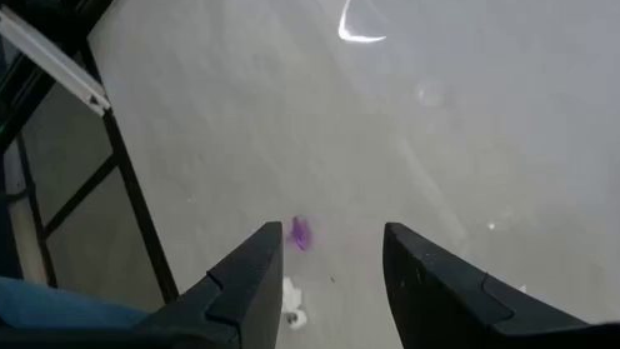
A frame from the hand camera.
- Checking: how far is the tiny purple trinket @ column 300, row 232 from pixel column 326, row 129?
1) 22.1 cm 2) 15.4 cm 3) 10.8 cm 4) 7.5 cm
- 4) 7.5 cm
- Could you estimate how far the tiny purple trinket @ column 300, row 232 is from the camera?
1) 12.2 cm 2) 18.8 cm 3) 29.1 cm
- 3) 29.1 cm
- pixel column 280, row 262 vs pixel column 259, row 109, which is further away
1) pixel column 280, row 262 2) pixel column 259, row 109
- 2) pixel column 259, row 109
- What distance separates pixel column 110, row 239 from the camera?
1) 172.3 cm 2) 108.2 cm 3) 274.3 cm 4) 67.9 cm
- 1) 172.3 cm
